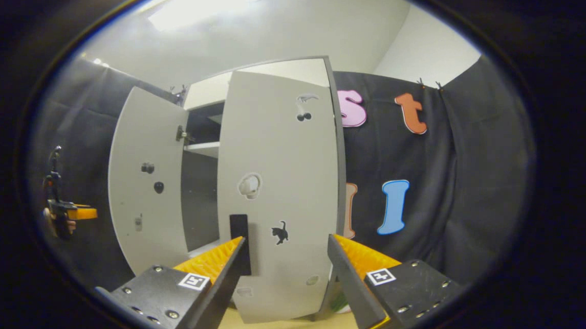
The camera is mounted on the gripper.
(1) Would the surface at (341, 56) be more than 3000 millimeters from the camera in this shot? (yes/no)
Solution: No.
(2) farther from camera: the surface at (191, 132) than the surface at (296, 248)? (yes/no)
Solution: Yes.
(3) Camera distance of the surface at (257, 133), in millimetres?
Solution: 317 millimeters.
(4) Can you tell how far the surface at (150, 193) is from the camera, in millimetres?
Solution: 327 millimeters.
(5) Checking: how far is the surface at (283, 121) from my camera right now, in millimetres?
Solution: 342 millimeters.
(6) Find the depth of the surface at (252, 135). (Unit: millimetres)
Solution: 312 millimeters.
(7) Compute the norm of the vector from the surface at (150, 193) to the surface at (191, 132). (Unit: millimetres)
Solution: 307 millimeters.
(8) How much distance lies between the surface at (252, 135) and the surface at (283, 121), point to point, in millimetres?
Solution: 78 millimeters.
